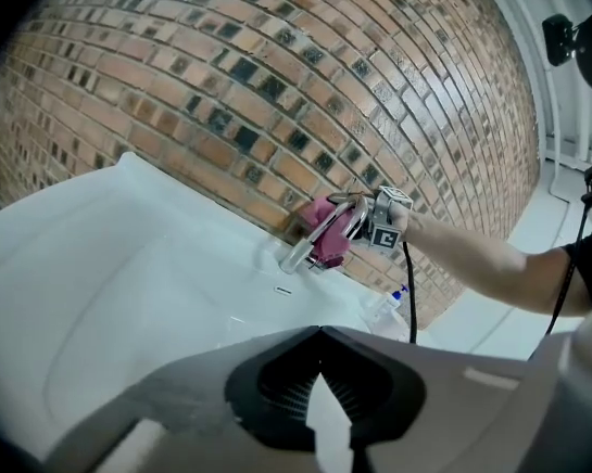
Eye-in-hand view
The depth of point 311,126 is 33.7 cm.
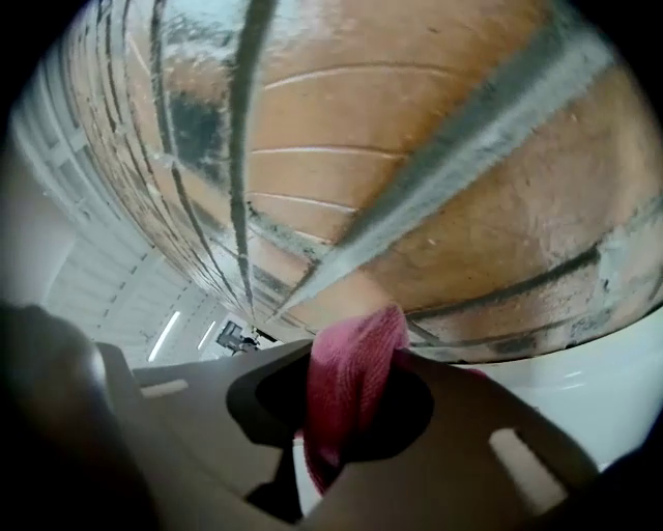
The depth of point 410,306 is 8.0 cm.
